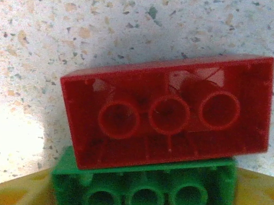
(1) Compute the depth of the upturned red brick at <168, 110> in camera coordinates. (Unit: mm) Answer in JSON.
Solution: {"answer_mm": 80}
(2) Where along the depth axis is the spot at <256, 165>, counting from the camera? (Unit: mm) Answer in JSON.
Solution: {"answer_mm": 97}
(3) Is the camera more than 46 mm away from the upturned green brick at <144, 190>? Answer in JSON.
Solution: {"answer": true}
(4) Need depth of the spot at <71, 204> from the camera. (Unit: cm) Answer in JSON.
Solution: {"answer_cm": 8.1}
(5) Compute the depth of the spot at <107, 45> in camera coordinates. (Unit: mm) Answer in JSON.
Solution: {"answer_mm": 81}
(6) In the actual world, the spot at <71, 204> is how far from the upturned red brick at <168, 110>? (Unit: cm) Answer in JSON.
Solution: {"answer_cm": 5.2}
